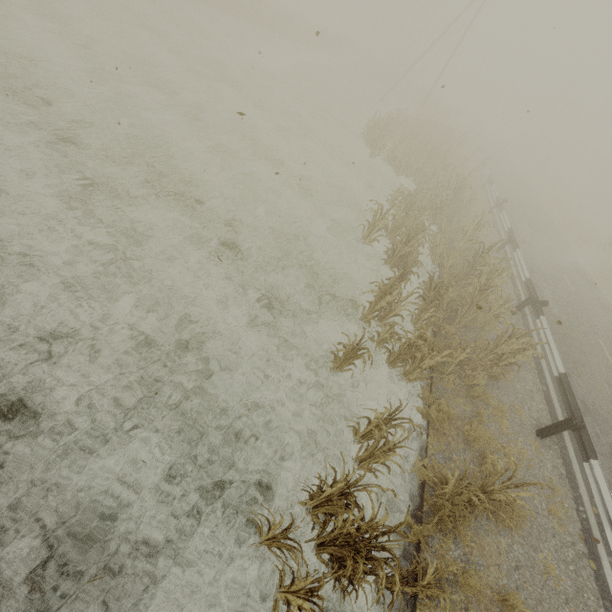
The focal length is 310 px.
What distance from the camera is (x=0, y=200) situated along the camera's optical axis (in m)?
6.12

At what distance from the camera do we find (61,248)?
6031 millimetres

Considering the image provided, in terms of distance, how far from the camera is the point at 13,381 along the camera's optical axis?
4.36 metres

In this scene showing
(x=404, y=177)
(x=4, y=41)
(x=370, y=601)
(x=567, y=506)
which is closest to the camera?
(x=370, y=601)

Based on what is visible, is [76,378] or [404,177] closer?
[76,378]

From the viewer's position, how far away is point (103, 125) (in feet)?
30.3

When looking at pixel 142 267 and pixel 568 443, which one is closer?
pixel 142 267

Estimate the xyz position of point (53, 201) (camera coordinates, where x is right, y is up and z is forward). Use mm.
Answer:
(-5505, 2279, 6660)

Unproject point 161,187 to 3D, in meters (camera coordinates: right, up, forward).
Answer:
(-4.05, 3.30, 8.55)

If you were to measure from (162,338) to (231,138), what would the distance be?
395 inches

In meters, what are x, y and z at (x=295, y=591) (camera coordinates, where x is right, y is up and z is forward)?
(-0.12, -3.35, 3.59)

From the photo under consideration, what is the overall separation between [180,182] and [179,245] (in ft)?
9.31

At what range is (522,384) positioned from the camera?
8688mm

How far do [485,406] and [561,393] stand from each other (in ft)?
7.54

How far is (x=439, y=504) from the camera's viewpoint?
5.18 meters

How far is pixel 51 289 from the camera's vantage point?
543 centimetres

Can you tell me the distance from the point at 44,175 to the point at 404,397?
978 cm

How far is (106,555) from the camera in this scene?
366 centimetres

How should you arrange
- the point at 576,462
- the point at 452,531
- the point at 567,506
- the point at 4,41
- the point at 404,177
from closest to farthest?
the point at 452,531
the point at 567,506
the point at 576,462
the point at 4,41
the point at 404,177

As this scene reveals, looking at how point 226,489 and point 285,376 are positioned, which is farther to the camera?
point 285,376

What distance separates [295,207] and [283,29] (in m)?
28.5

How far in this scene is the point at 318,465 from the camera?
5.43 m

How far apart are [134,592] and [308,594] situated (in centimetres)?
206
